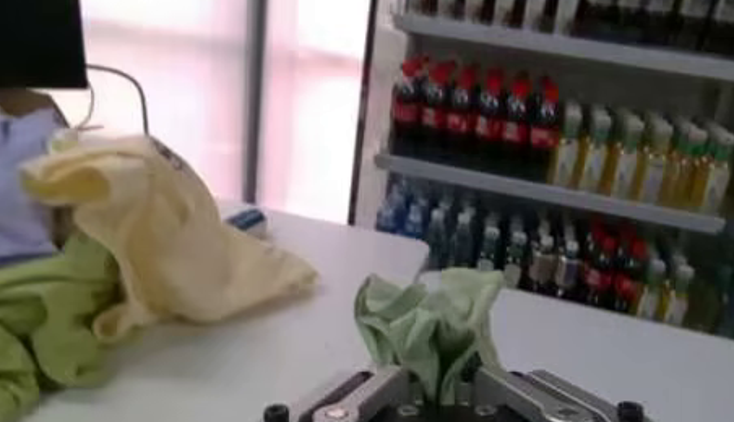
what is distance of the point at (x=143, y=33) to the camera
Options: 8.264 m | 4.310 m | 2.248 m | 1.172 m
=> 2.248 m
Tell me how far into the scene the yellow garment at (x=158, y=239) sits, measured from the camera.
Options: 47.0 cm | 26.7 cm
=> 47.0 cm
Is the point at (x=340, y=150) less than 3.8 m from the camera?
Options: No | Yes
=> Yes
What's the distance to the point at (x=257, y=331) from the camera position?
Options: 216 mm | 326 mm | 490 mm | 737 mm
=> 490 mm
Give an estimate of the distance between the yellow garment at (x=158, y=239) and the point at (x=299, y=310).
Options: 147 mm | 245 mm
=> 147 mm
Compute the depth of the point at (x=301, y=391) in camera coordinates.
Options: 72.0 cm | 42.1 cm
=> 42.1 cm
